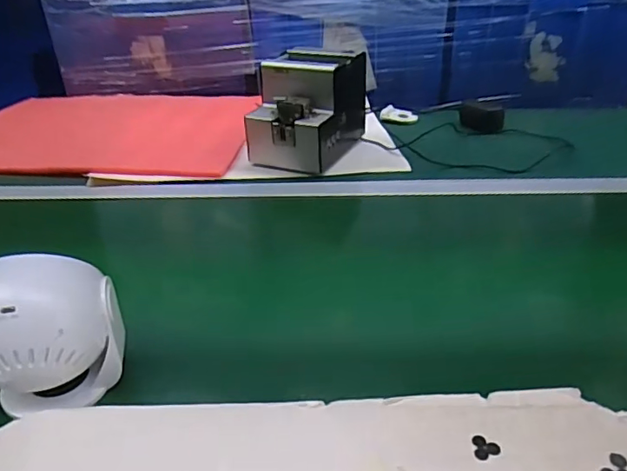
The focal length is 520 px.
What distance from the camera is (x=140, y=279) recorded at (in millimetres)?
1182

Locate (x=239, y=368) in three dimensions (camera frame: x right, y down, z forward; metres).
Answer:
(-0.174, 0.312, 1.226)

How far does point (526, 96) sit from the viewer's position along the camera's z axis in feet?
3.95

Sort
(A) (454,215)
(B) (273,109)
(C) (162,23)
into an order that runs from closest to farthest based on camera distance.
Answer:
(B) (273,109) < (C) (162,23) < (A) (454,215)

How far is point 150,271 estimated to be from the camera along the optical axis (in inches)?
46.65

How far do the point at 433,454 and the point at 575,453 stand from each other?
0.10 metres

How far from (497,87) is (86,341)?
1.03 meters

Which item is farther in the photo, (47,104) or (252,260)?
(252,260)

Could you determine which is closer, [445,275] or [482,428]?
[482,428]

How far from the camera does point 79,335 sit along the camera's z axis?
0.37 m

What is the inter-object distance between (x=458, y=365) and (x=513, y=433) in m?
0.81

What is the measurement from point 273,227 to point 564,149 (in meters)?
0.65

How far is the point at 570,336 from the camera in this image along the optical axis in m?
1.02

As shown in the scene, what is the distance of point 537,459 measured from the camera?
0.36 metres

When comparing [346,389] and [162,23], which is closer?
[162,23]

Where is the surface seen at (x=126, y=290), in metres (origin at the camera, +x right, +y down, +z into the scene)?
(-0.425, 0.125, 1.190)

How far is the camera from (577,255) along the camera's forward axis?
104.3cm

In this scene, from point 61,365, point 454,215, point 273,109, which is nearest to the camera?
point 61,365

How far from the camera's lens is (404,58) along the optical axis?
3.636 ft

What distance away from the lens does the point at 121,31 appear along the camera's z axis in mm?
1070

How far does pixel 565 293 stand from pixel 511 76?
473 mm

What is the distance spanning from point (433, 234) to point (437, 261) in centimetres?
6.2

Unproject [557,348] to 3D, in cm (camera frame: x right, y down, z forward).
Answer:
(48.2, 22.4, 103.5)
